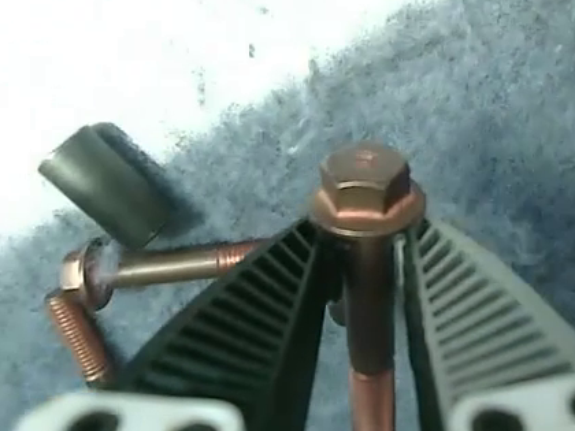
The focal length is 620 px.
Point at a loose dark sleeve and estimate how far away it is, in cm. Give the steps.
Position in the image: (107, 181)
Edges: (95, 219), (152, 159)
Apparent span = sqrt((152 - 95)^2 + (219 - 159)^2) = 83 px
True span: about 2.2 cm
Distance = focal length * true span / apparent span = 620 * 2.2 / 83 = 16.4 cm
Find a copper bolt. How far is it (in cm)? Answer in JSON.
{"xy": [368, 274], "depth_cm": 11.2}
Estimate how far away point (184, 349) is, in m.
0.087
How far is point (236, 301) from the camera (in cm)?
9.8
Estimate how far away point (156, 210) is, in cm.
16.7
